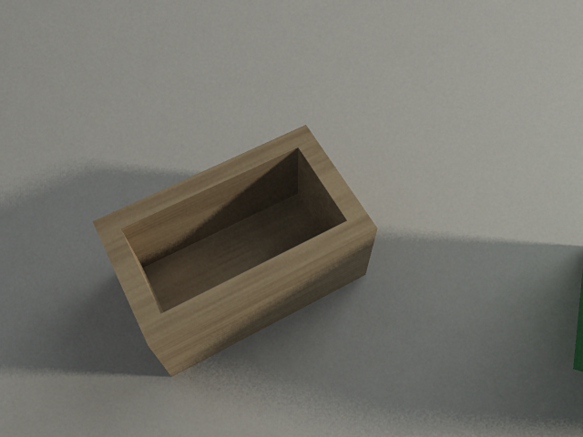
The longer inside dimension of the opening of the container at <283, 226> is 77 millimeters.
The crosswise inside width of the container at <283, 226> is 39 millimeters.
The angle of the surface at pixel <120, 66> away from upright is 90°.
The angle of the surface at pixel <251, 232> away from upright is 90°.
